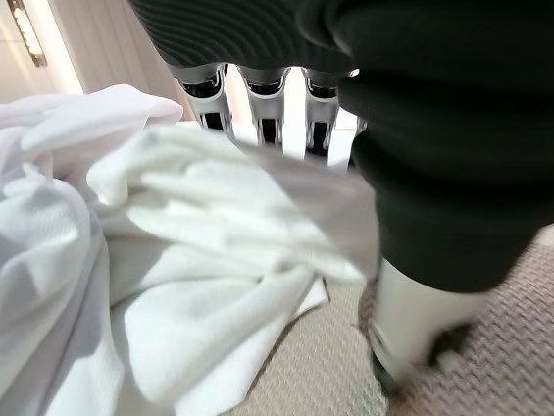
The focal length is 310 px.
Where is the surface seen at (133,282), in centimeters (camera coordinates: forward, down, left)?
(10.0, 2.4, 4.6)

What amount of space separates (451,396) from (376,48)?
0.098 meters

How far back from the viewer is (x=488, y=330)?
99mm

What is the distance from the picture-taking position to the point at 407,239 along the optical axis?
0.197 feet

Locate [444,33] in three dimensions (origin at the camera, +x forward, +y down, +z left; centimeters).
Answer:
(3.9, -2.2, -2.1)

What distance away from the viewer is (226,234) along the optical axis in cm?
11.2

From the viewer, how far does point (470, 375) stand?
7.8 cm

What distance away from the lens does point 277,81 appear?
12.7 cm

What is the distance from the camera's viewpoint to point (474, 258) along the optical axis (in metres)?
0.055

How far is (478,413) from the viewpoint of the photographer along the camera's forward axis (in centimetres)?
8.3

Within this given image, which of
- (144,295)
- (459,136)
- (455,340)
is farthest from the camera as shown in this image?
(144,295)

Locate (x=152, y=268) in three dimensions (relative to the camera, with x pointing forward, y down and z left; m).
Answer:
(0.104, 0.020, 0.042)

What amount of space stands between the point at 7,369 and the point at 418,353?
0.100 metres

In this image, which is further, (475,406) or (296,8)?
(475,406)

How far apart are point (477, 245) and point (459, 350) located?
0.030 meters

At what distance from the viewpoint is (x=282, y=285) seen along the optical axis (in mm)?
99

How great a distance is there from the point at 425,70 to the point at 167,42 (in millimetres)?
60

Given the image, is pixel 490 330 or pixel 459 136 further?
pixel 490 330

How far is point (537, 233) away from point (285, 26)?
61 mm

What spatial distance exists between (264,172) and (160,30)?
0.055 metres

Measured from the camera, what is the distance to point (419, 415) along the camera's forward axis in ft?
0.280

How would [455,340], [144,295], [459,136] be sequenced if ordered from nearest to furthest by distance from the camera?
1. [459,136]
2. [455,340]
3. [144,295]

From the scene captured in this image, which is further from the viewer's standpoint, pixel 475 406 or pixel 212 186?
pixel 212 186
